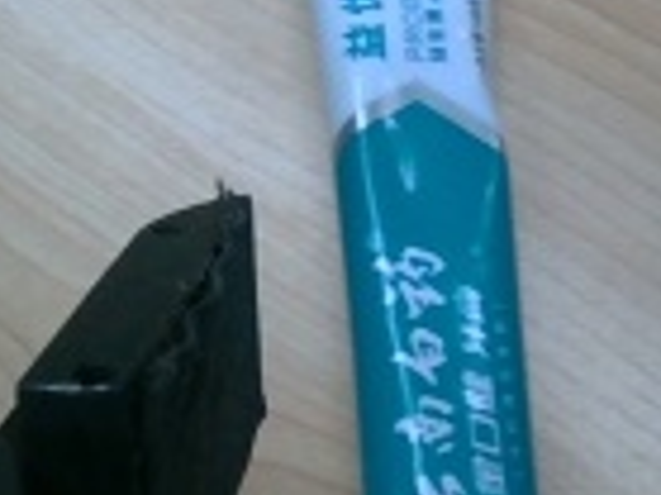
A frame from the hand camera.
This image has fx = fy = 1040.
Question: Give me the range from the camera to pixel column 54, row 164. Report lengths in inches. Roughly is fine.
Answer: It's 9 inches away.

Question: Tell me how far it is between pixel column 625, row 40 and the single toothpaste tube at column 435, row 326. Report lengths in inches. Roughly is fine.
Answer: roughly 3 inches

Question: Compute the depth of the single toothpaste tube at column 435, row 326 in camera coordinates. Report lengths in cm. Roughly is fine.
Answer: Maybe 18 centimeters.

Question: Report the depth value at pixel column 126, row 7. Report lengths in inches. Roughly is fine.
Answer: Close to 9 inches.

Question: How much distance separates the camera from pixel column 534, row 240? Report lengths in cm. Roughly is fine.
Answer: It's 21 centimeters away.

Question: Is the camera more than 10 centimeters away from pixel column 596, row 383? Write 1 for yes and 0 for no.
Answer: 1

